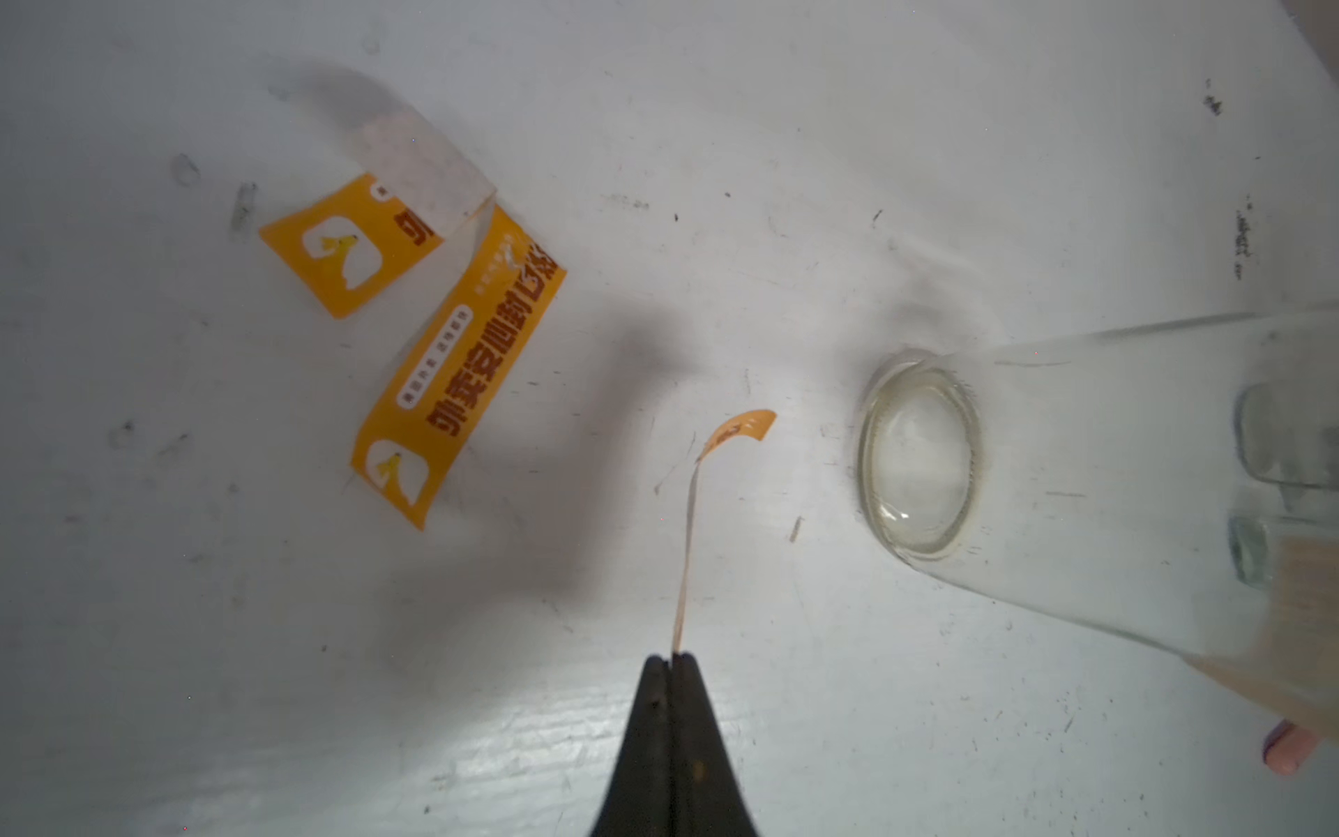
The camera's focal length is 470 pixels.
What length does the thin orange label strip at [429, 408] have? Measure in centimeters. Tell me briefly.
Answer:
Maybe 6.5 cm.
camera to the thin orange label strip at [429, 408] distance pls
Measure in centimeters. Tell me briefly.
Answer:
The thin orange label strip at [429, 408] sits about 10.6 cm away.
